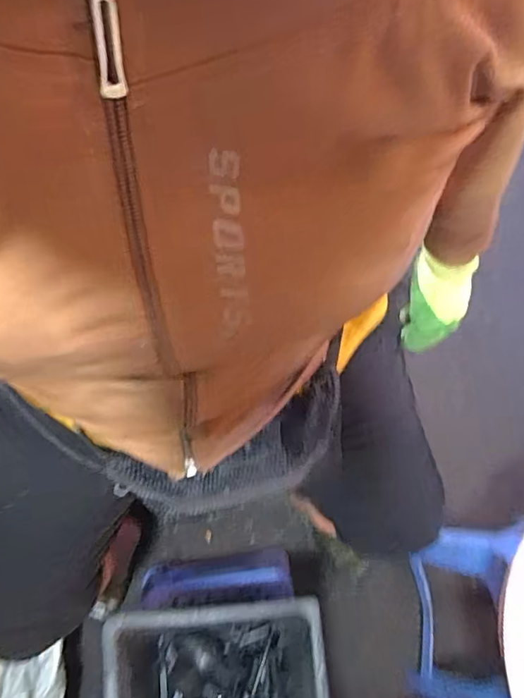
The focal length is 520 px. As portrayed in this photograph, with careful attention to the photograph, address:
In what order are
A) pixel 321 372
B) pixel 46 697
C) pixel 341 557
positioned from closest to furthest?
pixel 321 372
pixel 46 697
pixel 341 557

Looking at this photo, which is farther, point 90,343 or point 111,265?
point 90,343

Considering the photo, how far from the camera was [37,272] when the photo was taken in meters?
0.189

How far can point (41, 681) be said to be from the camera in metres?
0.765

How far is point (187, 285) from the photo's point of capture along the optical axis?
204mm

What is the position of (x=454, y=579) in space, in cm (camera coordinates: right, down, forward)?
(41.0, 49.6, 108.9)

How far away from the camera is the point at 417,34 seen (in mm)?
150

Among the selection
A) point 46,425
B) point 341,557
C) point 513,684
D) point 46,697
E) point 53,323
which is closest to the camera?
point 53,323

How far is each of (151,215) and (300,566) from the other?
1036 millimetres

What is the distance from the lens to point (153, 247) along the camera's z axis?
191mm

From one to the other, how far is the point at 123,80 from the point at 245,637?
74.0 cm

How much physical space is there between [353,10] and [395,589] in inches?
44.18

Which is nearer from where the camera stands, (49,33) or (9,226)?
(49,33)

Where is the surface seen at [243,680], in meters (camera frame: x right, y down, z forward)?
(-0.026, 0.466, 0.686)

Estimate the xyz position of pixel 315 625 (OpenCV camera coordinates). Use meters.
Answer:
(0.061, 0.317, 0.569)

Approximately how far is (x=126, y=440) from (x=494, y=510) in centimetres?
107.1

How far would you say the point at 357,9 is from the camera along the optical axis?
0.466 ft

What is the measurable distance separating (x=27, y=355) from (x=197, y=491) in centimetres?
19.1

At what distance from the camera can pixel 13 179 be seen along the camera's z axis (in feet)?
0.540

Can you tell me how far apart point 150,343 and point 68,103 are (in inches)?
3.81

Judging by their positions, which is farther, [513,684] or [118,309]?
[513,684]

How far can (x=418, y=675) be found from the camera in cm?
94.9

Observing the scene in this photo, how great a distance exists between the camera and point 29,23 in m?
0.134
